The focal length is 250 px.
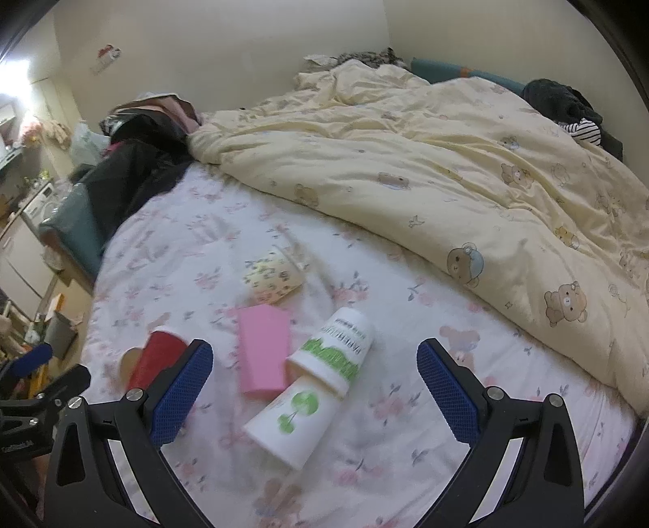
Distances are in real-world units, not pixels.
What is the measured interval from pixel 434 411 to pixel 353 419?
0.09m

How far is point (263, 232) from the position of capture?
0.45 m

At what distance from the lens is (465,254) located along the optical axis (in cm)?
26.1

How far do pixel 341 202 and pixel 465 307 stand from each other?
0.24m

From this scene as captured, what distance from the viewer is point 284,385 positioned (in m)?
0.23

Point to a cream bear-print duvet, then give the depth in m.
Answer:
(446, 171), 0.373 m

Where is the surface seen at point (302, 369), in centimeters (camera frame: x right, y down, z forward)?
(-1.1, 9.3, 22.0)

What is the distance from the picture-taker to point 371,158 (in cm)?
41.3

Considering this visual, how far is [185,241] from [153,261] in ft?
0.28

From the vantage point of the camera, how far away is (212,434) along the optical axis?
9.09 inches

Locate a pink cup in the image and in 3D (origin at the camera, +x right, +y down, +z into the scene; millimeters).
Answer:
(264, 355), at (-51, 88, 243)

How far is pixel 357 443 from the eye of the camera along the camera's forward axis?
0.21 m

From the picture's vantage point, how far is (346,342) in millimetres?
231

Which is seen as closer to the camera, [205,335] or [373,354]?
[373,354]

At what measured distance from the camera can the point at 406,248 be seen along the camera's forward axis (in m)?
0.33

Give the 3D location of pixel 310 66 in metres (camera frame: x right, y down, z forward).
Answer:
(-0.022, -1.169, 1.077)

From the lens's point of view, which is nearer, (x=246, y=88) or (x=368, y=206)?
(x=368, y=206)

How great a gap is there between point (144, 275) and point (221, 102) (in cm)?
125.5

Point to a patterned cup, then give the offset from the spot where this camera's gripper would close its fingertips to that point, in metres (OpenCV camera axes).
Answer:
(274, 276), offset (-0.052, -0.028, 0.185)

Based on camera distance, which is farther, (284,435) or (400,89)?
(400,89)
